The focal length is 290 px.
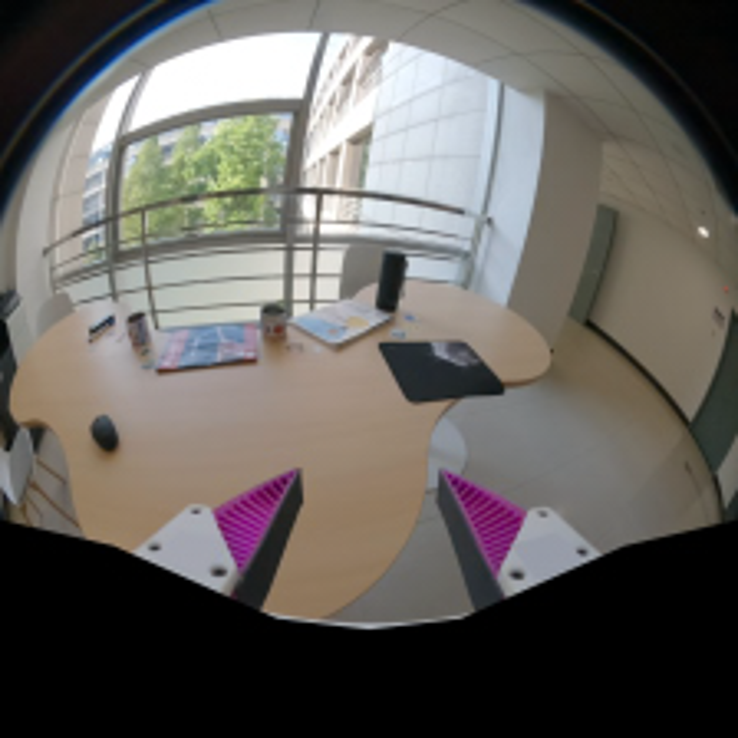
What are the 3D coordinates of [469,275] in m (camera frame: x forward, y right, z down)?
(2.369, 0.889, -0.826)

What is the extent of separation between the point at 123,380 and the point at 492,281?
7.958 ft

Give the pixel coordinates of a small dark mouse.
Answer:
[103, 433]

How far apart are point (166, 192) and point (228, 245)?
0.686m

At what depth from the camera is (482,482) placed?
1.336 m

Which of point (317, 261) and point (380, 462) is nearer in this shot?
point (380, 462)

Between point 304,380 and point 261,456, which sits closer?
point 261,456

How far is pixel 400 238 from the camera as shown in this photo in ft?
6.946

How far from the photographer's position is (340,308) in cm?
94.8

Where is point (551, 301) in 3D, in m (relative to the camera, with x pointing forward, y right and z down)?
(2.170, 1.642, -0.599)

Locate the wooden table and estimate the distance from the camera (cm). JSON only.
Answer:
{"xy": [281, 429], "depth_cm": 50.8}

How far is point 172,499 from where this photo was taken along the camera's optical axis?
0.339 metres

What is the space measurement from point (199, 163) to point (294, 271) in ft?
3.758

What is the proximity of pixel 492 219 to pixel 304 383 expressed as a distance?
2207 millimetres

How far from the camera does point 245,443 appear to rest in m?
0.466

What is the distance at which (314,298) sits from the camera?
2090 millimetres

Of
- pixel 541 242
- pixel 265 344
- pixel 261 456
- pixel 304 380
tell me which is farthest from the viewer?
pixel 541 242

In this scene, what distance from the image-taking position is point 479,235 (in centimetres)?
214.5

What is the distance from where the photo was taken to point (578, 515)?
3.714ft

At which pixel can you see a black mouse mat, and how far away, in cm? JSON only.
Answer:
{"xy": [439, 370], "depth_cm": 73.6}
